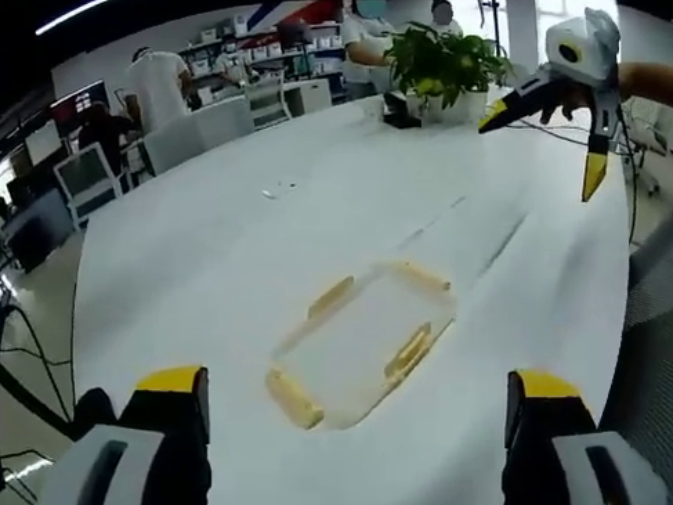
Identify whichever of the white table at column 199, row 269 and the potted plant at column 445, row 64 lies farther from the camera. -> potted plant
what is distance of point column 534, row 144 to the camera
In mm, please. -> 606
how far away is the white table at column 199, row 269 from the potted plant at column 445, row 64
In mm, please. -> 788
Compared with point column 300, row 42, is point column 507, row 329 farther from the camera? Write 1 for yes and 0 for no. -> 0
